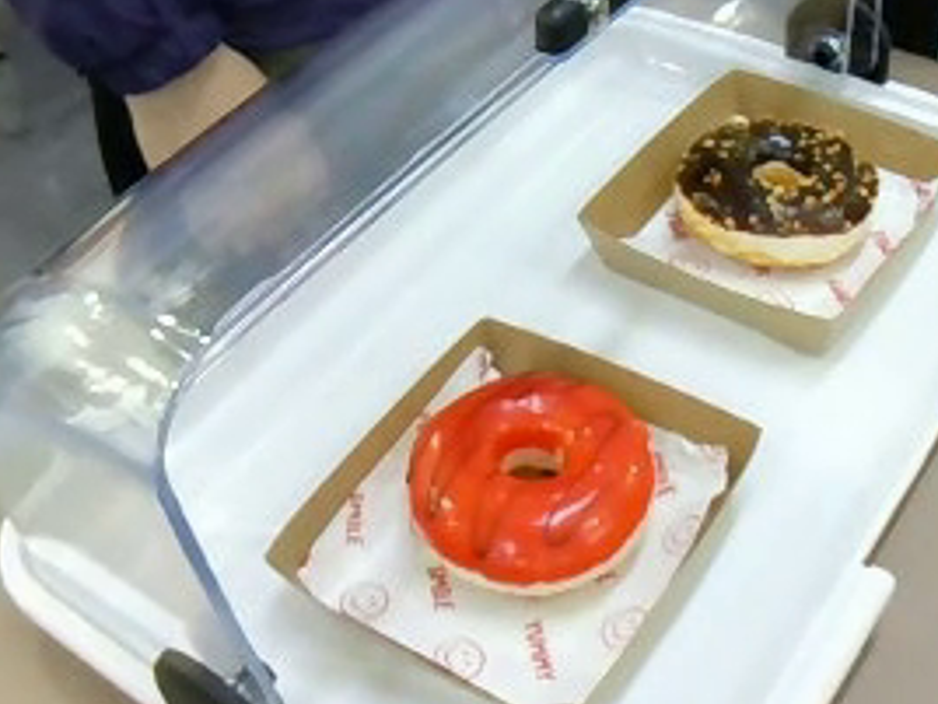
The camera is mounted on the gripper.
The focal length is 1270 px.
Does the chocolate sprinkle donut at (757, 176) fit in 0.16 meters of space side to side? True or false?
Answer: True.
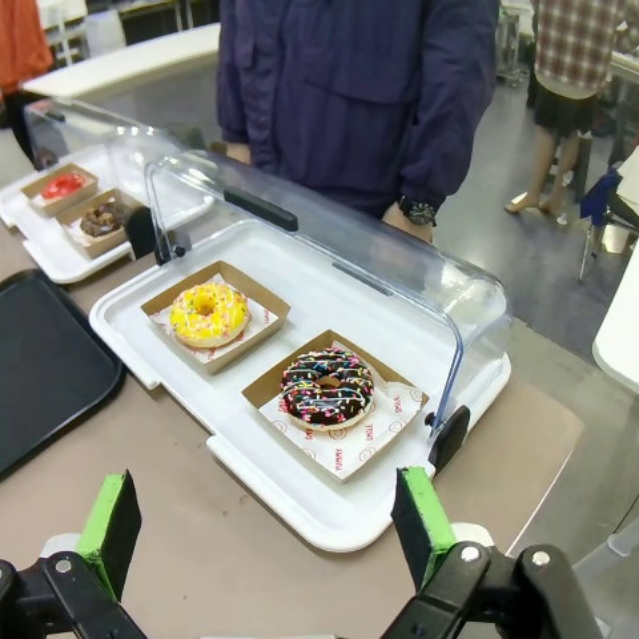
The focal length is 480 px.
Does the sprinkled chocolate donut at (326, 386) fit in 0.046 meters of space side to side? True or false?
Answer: False.
